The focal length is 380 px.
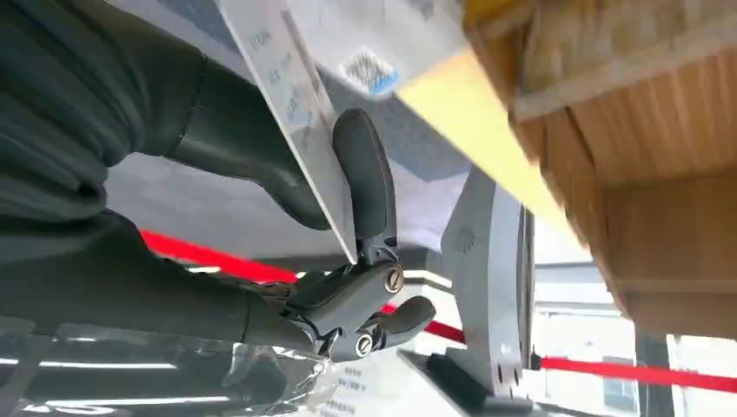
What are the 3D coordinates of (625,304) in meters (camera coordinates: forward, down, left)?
(0.189, 0.047, -0.130)

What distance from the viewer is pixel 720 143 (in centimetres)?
15.8

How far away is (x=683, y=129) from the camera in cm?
15.8

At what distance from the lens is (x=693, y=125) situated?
6.10 inches

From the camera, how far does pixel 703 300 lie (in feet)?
0.56

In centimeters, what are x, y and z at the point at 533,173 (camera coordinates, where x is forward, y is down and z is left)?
(33.2, -3.4, -14.5)

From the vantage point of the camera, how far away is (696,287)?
0.518ft

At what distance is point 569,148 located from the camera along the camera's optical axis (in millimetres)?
167

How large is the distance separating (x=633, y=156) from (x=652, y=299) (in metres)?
0.07

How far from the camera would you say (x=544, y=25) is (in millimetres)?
100

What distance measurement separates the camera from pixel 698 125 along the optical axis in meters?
0.15

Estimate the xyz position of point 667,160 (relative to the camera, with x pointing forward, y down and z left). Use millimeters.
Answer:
(173, -24, -139)

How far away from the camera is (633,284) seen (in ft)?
0.56
